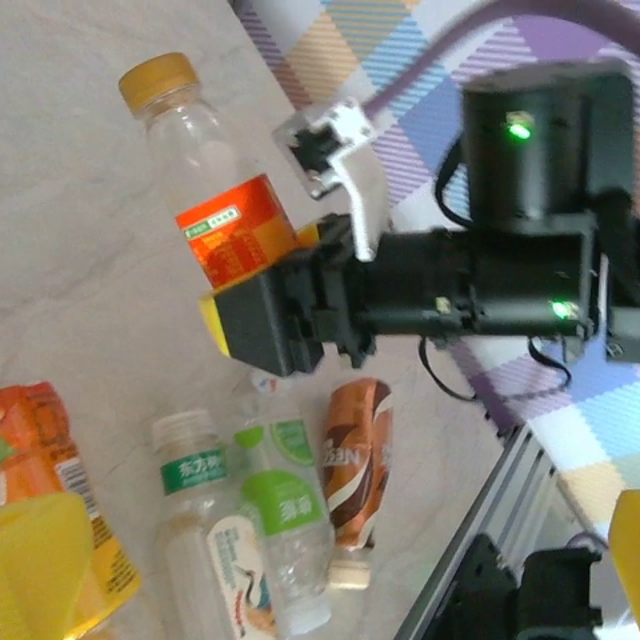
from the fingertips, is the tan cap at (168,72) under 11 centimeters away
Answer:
nope
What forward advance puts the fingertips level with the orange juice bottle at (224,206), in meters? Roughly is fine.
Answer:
0.20 meters
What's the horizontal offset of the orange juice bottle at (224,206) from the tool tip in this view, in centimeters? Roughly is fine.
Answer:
6 centimeters to the left
